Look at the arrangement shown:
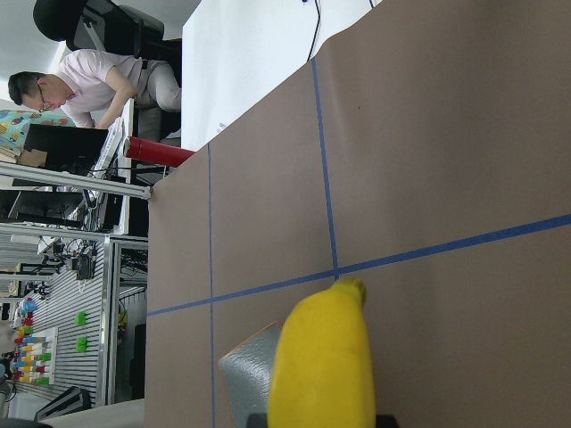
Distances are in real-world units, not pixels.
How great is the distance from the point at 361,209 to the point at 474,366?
0.260 metres

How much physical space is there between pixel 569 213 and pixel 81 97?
250.2 cm

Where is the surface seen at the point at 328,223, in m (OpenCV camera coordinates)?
(0.071, 0.018, 0.677)

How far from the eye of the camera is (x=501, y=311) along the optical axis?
0.449 m

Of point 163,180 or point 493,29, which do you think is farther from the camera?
point 163,180

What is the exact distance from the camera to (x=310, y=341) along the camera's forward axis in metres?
0.152

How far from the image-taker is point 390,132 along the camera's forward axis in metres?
0.600

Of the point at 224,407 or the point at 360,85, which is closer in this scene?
the point at 360,85

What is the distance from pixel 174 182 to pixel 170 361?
0.496 metres

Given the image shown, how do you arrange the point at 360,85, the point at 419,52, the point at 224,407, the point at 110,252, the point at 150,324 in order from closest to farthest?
the point at 419,52
the point at 360,85
the point at 224,407
the point at 150,324
the point at 110,252

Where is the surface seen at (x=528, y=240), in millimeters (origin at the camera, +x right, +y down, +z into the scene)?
(258, 30, 437)

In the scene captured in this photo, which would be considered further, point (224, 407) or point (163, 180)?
point (163, 180)

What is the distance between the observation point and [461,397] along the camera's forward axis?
471mm

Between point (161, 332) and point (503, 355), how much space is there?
93.2 cm

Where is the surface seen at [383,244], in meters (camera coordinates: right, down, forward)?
(0.139, 0.046, 0.585)

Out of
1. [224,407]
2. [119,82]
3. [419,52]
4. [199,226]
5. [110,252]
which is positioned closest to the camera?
[419,52]

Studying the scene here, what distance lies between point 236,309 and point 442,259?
1.579 ft

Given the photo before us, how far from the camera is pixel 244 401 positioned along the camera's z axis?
0.713 meters

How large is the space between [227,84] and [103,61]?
132.0cm

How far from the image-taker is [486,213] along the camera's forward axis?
0.475 meters

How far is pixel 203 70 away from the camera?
1.402m

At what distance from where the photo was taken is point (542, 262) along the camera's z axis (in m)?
0.423

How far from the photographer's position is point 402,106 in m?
0.588
